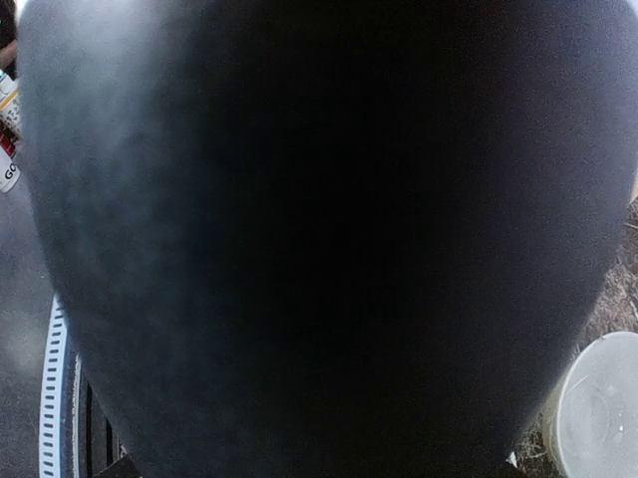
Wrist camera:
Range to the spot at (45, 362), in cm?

29.9

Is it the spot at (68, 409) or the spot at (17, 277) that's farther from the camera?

spot at (17, 277)

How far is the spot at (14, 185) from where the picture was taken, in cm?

51.5

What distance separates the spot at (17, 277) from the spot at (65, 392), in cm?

22.8

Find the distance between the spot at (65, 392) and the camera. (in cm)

27.7

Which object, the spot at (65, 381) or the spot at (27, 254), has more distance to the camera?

spot at (27, 254)

